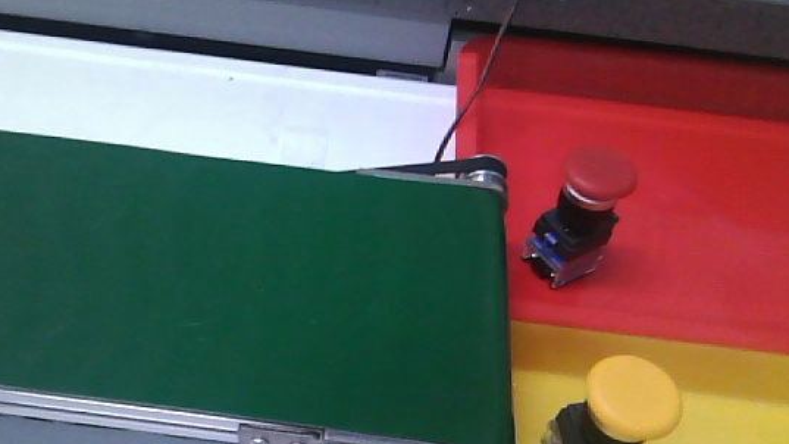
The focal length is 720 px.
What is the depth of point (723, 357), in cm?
36.2
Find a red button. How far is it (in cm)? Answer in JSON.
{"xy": [600, 172], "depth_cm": 36.5}
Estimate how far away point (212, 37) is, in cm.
53.9
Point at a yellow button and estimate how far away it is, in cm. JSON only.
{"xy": [633, 399], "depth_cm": 29.0}
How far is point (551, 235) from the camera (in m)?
0.396
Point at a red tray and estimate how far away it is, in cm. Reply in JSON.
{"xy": [695, 268], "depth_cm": 43.0}
